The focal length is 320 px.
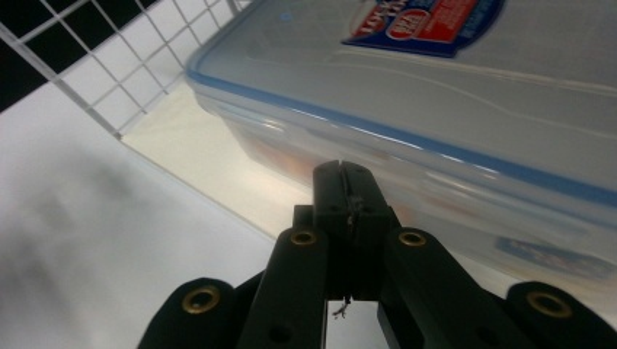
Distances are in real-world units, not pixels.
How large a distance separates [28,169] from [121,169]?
0.349 ft

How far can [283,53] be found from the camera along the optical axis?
5.48 inches

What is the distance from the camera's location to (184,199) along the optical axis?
0.694 ft

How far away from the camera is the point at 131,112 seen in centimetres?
28.9

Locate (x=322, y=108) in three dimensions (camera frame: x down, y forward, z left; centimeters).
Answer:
(-2.4, 11.3, -0.5)

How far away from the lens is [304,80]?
124 millimetres

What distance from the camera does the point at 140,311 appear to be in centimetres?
17.1

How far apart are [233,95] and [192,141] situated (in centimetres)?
10.9

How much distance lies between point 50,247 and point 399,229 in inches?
9.64

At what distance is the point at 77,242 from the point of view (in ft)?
0.697

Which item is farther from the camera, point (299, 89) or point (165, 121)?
point (165, 121)

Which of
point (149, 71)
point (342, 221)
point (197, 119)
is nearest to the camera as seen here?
point (342, 221)

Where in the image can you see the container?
(450, 93)

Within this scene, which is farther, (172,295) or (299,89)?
(299,89)

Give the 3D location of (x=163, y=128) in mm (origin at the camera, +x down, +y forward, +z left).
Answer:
(-36, 244, 111)

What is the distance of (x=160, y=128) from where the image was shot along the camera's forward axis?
245 millimetres

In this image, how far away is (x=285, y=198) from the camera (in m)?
0.177

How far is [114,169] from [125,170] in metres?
0.012
